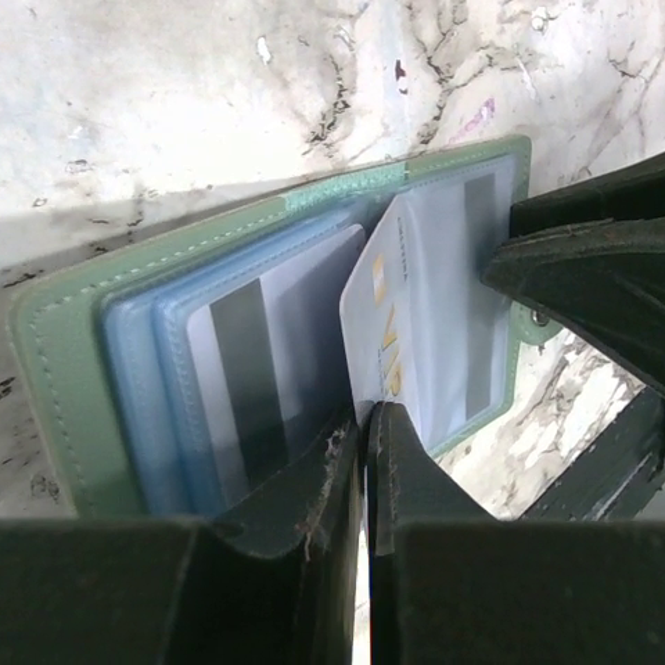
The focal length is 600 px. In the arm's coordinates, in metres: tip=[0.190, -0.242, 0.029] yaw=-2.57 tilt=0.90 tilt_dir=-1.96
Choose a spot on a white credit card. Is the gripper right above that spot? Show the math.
White credit card: at (403, 319)
Where the gripper would land: (321, 389)
Error right in the picture ≈ 0.022 m
Error up in the picture ≈ 0.017 m
Picture right, in the arm's axes = (cos(yaw), sin(yaw)) = (cos(-2.57), sin(-2.57)) = (-0.841, -0.541)
Picture up, in the arm's axes = (-sin(yaw), cos(yaw)) = (0.541, -0.841)
Move = error right × picture right + error up × picture up = 0.022 × (-0.841, -0.541) + 0.017 × (0.541, -0.841) = (-0.009, -0.026) m
Goal = tip + move = (0.190, -0.242) + (-0.009, -0.026) = (0.181, -0.268) m
Length of the move = √((-0.009)² + (-0.026)²) = 0.028 m
Lined up (within 0.02 m)? 0.028 ≥ 0.02, so no
